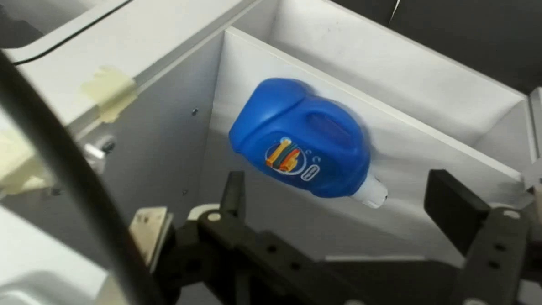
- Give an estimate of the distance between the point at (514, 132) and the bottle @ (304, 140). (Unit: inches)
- 7.3in.
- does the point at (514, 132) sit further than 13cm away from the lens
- Yes.
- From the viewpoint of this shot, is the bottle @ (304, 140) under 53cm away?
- Yes.
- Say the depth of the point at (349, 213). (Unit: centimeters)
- 31.5cm.
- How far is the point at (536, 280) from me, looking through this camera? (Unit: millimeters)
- 115mm.
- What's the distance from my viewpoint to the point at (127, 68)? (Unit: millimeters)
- 189mm.
